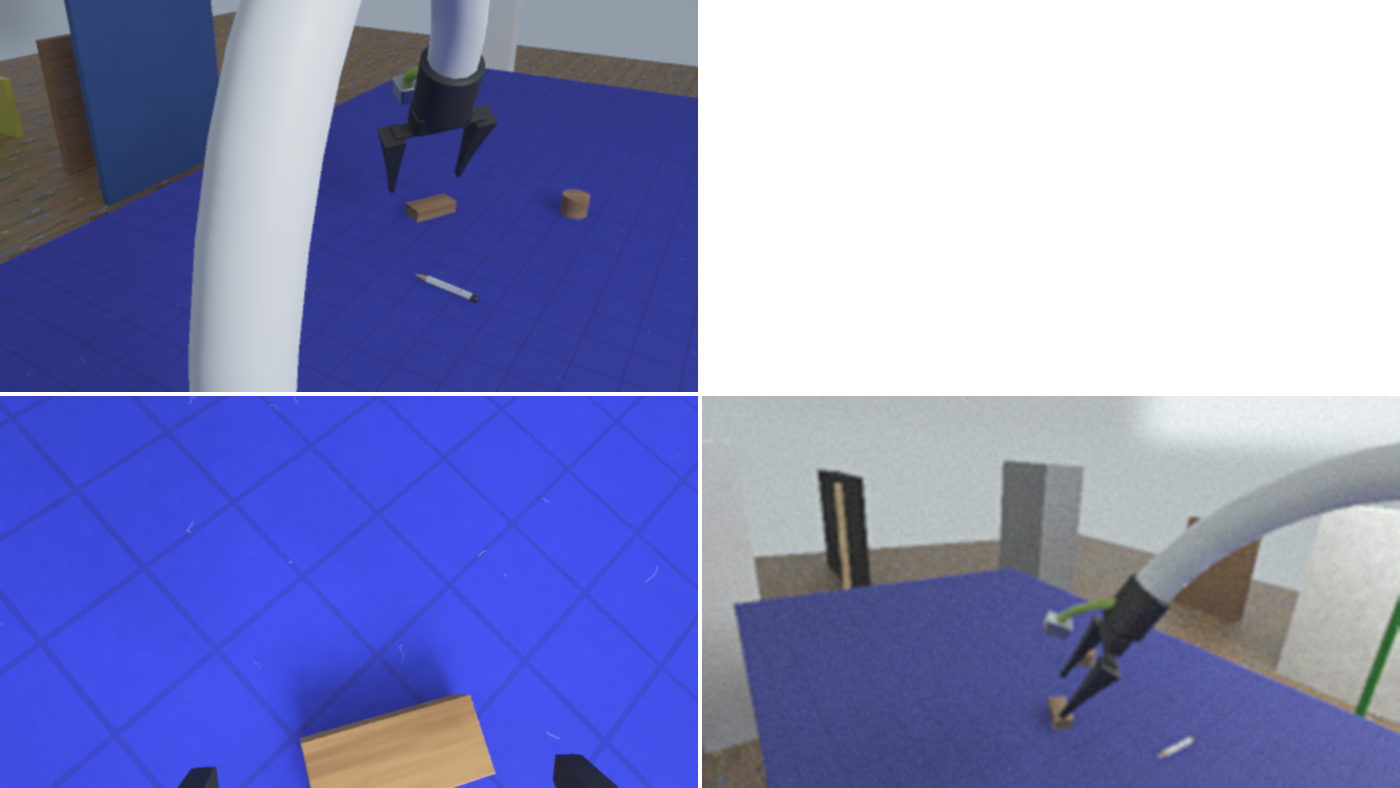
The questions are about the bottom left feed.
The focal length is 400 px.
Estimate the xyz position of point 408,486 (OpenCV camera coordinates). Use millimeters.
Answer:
(30, -52, 196)

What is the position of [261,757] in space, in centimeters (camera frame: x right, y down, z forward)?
(-3.5, 6.5, 15.6)

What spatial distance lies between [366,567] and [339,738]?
7.6cm

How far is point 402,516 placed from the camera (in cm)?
19.1

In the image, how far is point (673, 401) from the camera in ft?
0.759

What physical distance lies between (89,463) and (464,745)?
20.1 cm

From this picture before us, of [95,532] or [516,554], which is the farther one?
[516,554]

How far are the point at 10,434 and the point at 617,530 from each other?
0.294m

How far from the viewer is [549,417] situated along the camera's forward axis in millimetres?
217

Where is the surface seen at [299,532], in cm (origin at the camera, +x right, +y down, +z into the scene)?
(-2.3, -2.7, 18.3)

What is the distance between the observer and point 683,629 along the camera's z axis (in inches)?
7.59

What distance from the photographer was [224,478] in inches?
7.29

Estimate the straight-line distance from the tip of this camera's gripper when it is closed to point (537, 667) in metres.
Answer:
0.101

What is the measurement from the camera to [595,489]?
0.683 ft

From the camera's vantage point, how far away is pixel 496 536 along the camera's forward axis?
0.637 feet

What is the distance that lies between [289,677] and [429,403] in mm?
159

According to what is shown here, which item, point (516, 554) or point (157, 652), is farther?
point (516, 554)

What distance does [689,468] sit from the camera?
22.0 cm

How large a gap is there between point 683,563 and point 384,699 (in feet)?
0.562

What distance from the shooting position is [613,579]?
195 millimetres

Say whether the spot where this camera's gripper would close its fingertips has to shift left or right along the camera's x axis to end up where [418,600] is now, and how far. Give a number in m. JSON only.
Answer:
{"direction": "right", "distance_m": 0.021}

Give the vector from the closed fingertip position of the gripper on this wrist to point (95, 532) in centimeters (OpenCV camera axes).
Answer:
(-12.1, -7.7, 5.9)

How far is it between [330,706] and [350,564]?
0.063 m

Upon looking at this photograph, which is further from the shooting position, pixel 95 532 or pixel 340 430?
pixel 340 430
